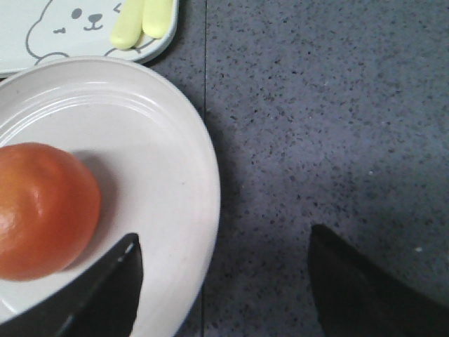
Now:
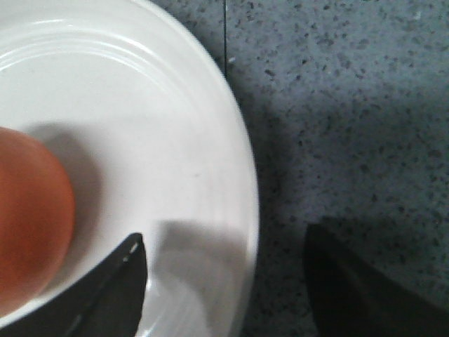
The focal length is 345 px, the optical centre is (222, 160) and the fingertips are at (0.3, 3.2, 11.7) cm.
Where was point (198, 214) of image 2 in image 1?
[183, 209]
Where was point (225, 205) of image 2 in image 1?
[201, 202]
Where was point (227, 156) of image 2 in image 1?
[203, 168]
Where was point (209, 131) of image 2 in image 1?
[192, 154]
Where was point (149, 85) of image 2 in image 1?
[153, 125]
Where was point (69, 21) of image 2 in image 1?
[100, 83]
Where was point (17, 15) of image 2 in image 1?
[66, 78]
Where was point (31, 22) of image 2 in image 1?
[74, 83]
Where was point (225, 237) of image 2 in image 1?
[201, 223]
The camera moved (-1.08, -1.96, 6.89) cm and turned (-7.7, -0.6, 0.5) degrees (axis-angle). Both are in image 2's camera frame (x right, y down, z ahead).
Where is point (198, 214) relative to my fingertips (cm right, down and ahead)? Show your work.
Same point in image 1: (183, 209)
Lens distortion: small
With the camera's turn undone = (183, 209) rotated by (7.7, 0.6, -0.5) degrees = (187, 163)
Disparity in y = 163 − 214 = -51 px
Pixels from centre = 163 − 160 = 3 px
Depth = (focal length × move down − pixels from centre × move ahead) / disparity = (345 × (-1.96) − 3 × 6.89) / (-51) = (-676.2 − 20.67) / (-51) = -696.87 / (-51) = 13.7 cm
Right of the camera = (x − centre x) × depth / focal length = (198 − 222) × 13.7 / 345 = -1.0 cm
Down from the camera = (y − centre y) × depth / focal length = (214 − 160) × 13.7 / 345 = 2.1 cm
From the fingertips = (right, down, depth) − fingertips = (-1.0, 2.1, 13.7) − (0.3, 3.2, 11.7) = (-1.3, -1.1, 2.0) cm
Between the fingers? no
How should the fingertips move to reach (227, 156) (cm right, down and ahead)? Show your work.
Same point in image 1: (203, 168)
Lens distortion: small
With the camera's turn undone = (203, 168) rotated by (7.7, 0.6, -0.5) degrees = (206, 122)
Disparity in y = 122 − 156 = -34 px
Pixels from centre = 122 − 160 = -38 px
Depth = (focal length × move down − pixels from centre × move ahead) / disparity = (345 × (-1.96) − (-38) × 6.89) / (-34) = (-676.2 − (-261.82)) / (-34) = -414.38 / (-34) = 12.2 cm
Right of the camera = (x − centre x) × depth / focal length = (227 − 222) × 12.2 / 345 = 0.2 cm
Down from the camera = (y − centre y) × depth / focal length = (156 − 160) × 12.2 / 345 = -0.1 cm
From the fingertips = (right, down, depth) − fingertips = (0.2, -0.1, 12.2) − (0.3, 3.2, 11.7) = (-0.1, -3.3, 0.5) cm
Between the fingers? no
